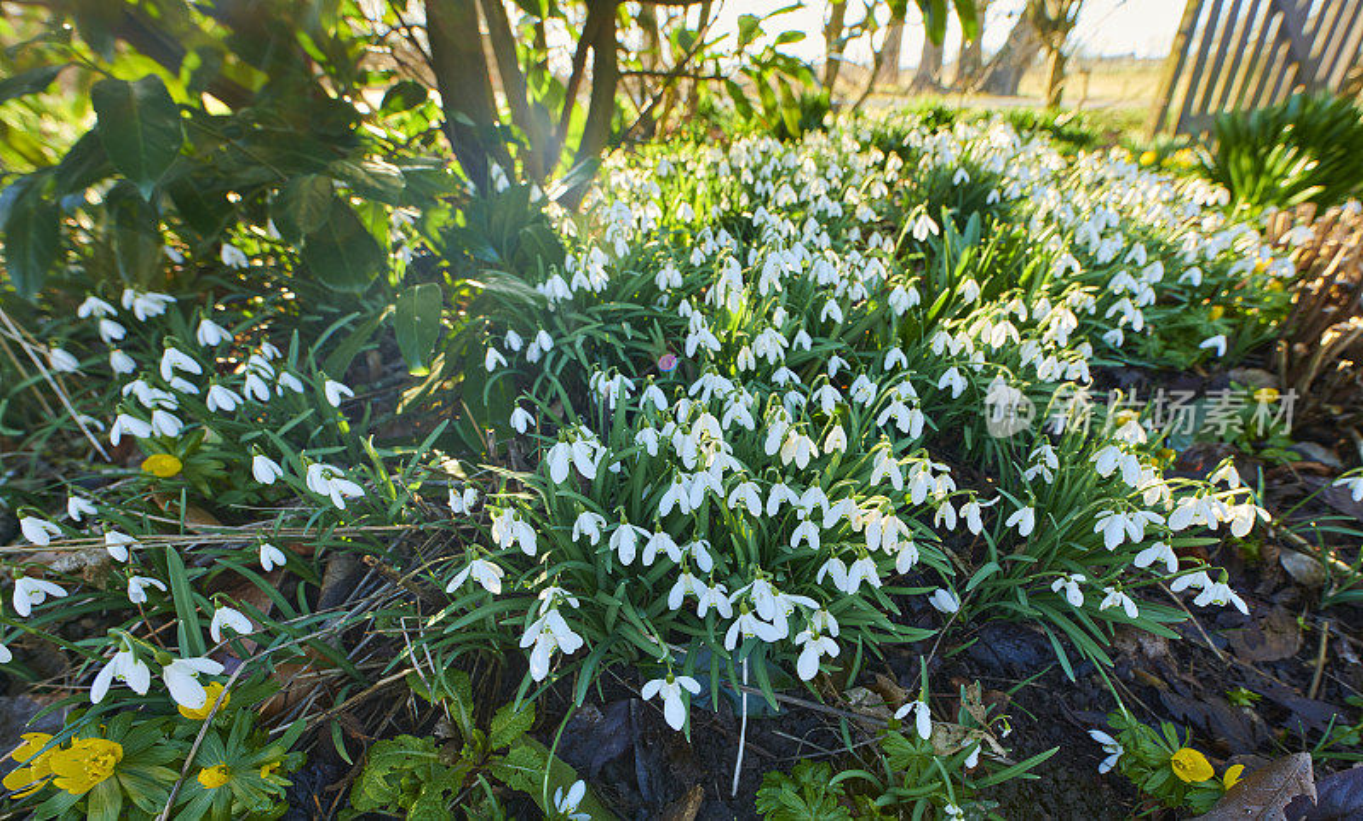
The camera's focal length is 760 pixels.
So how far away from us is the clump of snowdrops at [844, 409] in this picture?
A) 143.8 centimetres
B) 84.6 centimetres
B
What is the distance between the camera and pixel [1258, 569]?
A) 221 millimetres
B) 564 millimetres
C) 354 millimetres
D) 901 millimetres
D
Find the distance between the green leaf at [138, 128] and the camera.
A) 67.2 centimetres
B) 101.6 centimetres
A
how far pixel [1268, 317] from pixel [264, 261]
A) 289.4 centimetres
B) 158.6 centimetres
B
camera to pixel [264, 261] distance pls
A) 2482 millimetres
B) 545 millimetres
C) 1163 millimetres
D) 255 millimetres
C
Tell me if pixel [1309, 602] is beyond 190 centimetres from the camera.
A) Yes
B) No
B
